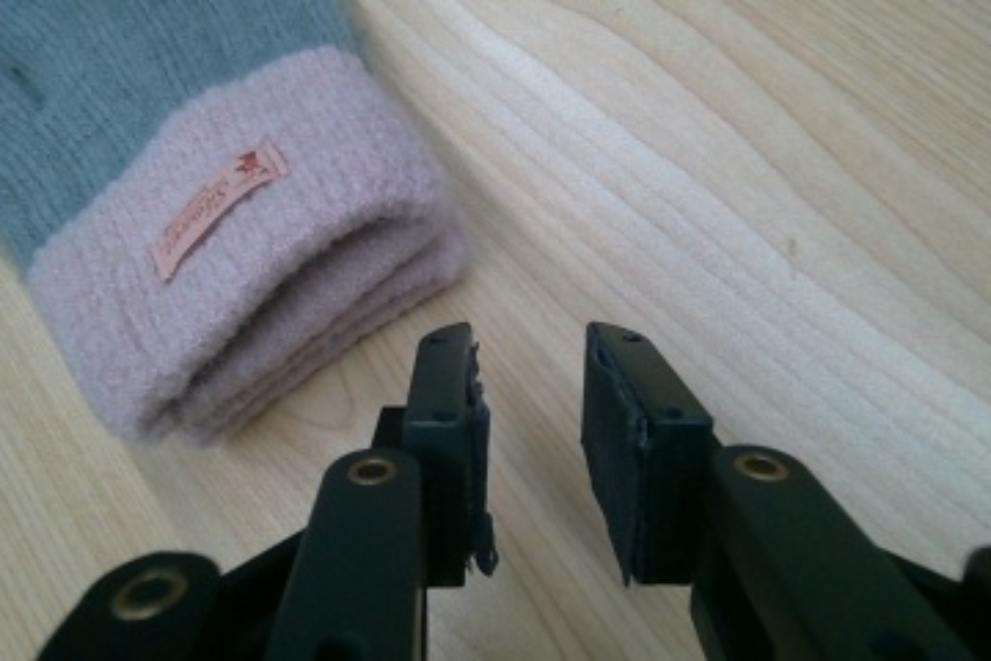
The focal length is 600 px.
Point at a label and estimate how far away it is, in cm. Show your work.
Position in the image: (257, 166)
Edges: (154, 262), (276, 149)
Span in pixels = sqrt((276 - 154)^2 + (262 - 149)^2) = 166 px
Actual span ≈ 3.2 cm
Depth = focal length * actual span / span in pixels = 600 * 3.2 / 166 = 11.6 cm
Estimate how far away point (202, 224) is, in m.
0.111
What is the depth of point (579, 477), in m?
0.130
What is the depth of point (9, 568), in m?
0.138
